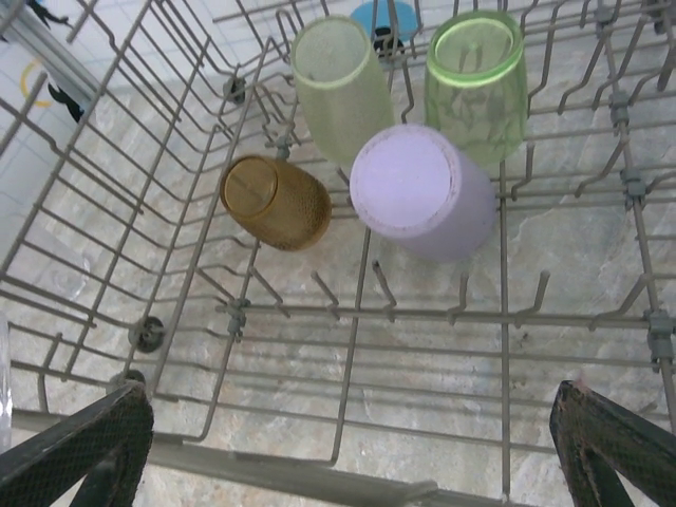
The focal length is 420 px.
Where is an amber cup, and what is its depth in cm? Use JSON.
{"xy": [277, 201], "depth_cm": 30.2}
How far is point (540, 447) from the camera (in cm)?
27.0
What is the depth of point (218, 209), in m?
0.474
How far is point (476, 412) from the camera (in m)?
0.292
